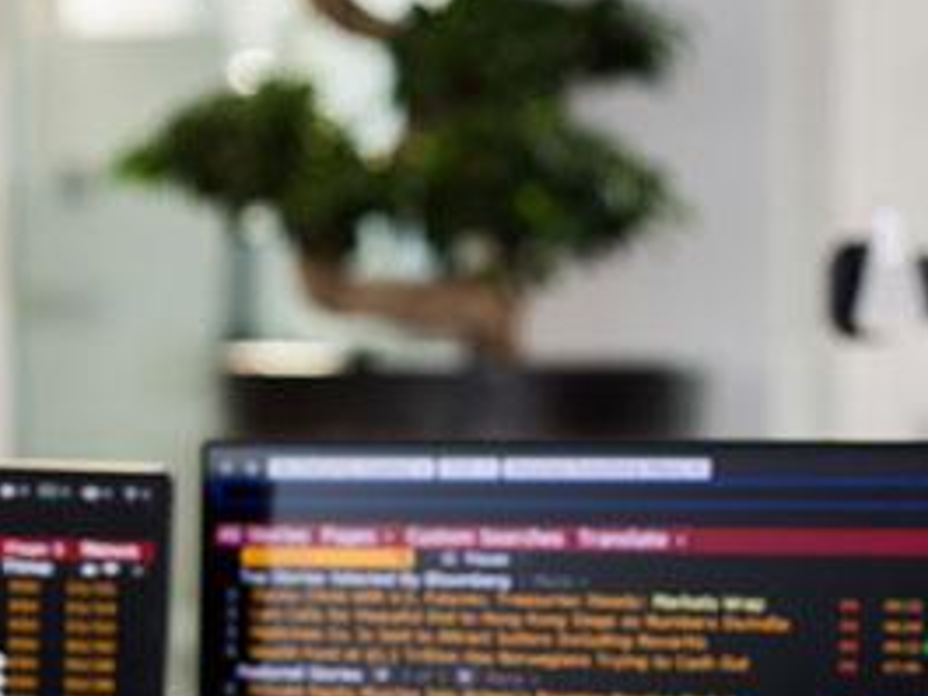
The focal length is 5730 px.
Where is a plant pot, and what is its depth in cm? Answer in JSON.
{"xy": [460, 403], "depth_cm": 470.9}
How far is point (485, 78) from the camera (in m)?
4.750
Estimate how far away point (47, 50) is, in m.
5.451
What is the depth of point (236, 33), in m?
5.410
